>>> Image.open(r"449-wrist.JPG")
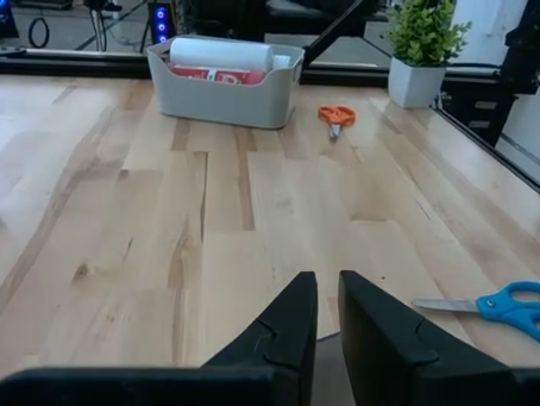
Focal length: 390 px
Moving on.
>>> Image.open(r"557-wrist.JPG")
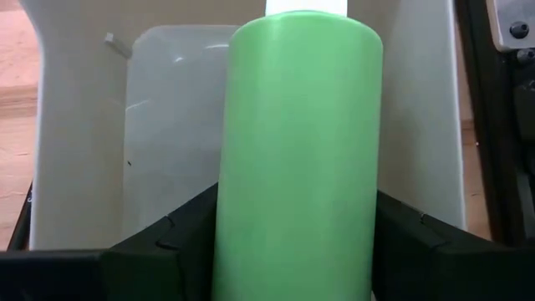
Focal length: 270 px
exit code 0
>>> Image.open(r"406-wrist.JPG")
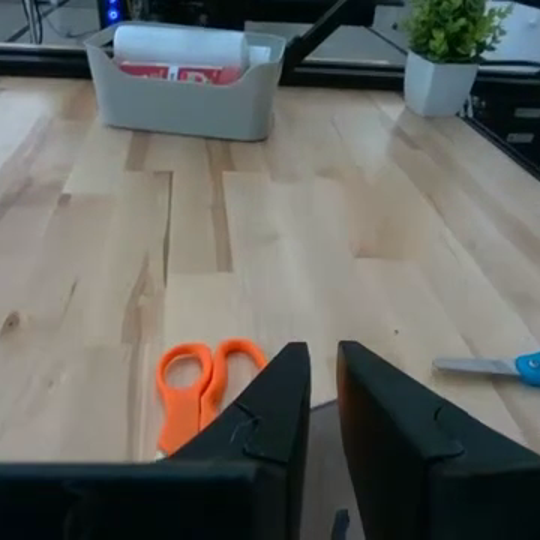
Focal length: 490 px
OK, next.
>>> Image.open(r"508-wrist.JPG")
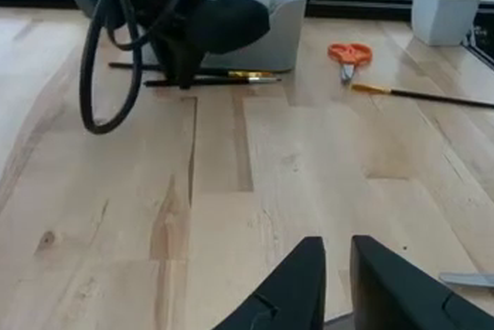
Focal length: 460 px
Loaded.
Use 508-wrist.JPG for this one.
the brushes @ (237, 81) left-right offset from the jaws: 2.8 inches left
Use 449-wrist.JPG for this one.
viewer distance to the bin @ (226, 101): 19.7 inches
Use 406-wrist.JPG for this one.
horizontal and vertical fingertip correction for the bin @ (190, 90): 4.0 inches left and 2.5 inches up
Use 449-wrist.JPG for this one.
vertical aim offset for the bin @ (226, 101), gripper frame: 1.1 inches up
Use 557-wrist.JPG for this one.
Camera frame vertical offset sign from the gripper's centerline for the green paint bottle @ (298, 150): up
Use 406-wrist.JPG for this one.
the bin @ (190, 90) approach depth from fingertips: 16.5 inches
